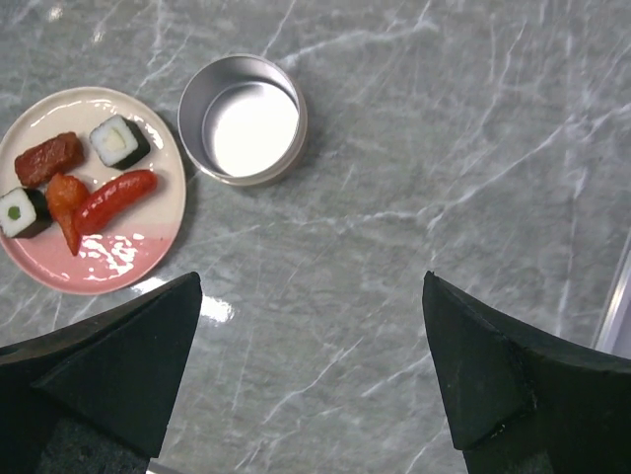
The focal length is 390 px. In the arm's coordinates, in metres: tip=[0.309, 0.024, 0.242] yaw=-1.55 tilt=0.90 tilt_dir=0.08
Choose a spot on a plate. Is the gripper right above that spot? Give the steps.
Plate: at (114, 257)
Spot straight below the gripper: (338, 259)
Gap right in the image ≈ -0.226 m
Gap up in the image ≈ 0.001 m
Image right, in the arm's axes = (cos(yaw), sin(yaw)) = (cos(-1.55), sin(-1.55)) = (0.021, -1.000)
Image up, in the arm's axes = (-sin(yaw), cos(yaw)) = (1.000, 0.021)
Move = gap right × image right + gap up × image up = -0.226 × (0.021, -1.000) + 0.001 × (1.000, 0.021) = (-0.004, 0.226) m
Target = tip + move = (0.309, 0.024) + (-0.004, 0.226) = (0.305, 0.250) m
Distance to move = √((-0.004)² + 0.226²) = 0.226 m
Lined up (within 0.02 m)? 0.226 ≥ 0.02, so no
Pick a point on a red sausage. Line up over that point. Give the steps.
Red sausage: at (116, 195)
Spot straight below the gripper: (338, 259)
Gap right in the image ≈ -0.209 m
Gap up in the image ≈ 0.061 m
Image right, in the arm's axes = (cos(yaw), sin(yaw)) = (cos(-1.55), sin(-1.55)) = (0.021, -1.000)
Image up, in the arm's axes = (-sin(yaw), cos(yaw)) = (1.000, 0.021)
Move = gap right × image right + gap up × image up = -0.209 × (0.021, -1.000) + 0.061 × (1.000, 0.021) = (0.057, 0.210) m
Target = tip + move = (0.309, 0.024) + (0.057, 0.210) = (0.366, 0.234) m
Distance to move = √(0.057² + 0.210²) = 0.218 m
Lined up to begin with (within 0.02 m)? 0.218 ≥ 0.02, so no
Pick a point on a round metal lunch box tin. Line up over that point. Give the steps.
Round metal lunch box tin: at (242, 114)
Spot straight below the gripper: (338, 259)
Gap right in the image ≈ -0.097 m
Gap up in the image ≈ 0.145 m
Image right, in the arm's axes = (cos(yaw), sin(yaw)) = (cos(-1.55), sin(-1.55)) = (0.021, -1.000)
Image up, in the arm's axes = (-sin(yaw), cos(yaw)) = (1.000, 0.021)
Move = gap right × image right + gap up × image up = -0.097 × (0.021, -1.000) + 0.145 × (1.000, 0.021) = (0.143, 0.100) m
Target = tip + move = (0.309, 0.024) + (0.143, 0.100) = (0.452, 0.124) m
Distance to move = √(0.143² + 0.100²) = 0.174 m
Lined up to begin with (within 0.02 m)? 0.174 ≥ 0.02, so no
